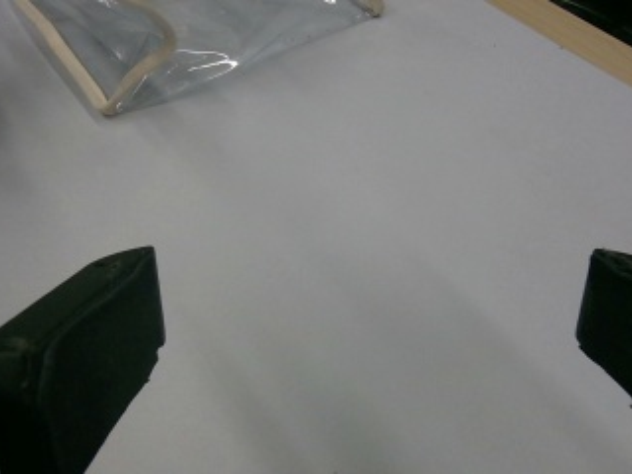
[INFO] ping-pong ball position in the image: not in this picture
[INFO] bag pixel: [190, 34]
[INFO] camera-to-point at [411, 293] distance (meters): 0.227
